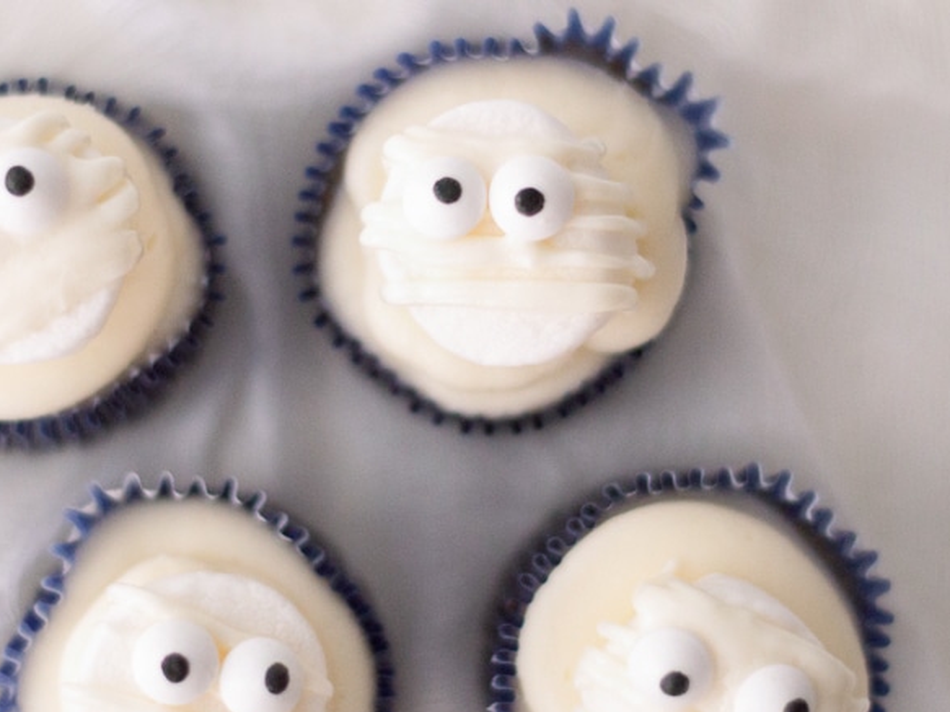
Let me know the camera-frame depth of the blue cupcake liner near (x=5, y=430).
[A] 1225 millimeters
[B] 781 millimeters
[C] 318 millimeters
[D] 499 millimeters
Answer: C
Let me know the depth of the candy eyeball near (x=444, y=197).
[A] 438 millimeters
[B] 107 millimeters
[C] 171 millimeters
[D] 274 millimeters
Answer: D
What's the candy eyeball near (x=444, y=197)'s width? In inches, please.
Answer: 0.5 inches
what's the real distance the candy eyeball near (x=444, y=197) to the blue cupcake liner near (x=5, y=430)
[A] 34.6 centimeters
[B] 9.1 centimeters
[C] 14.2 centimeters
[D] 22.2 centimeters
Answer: B
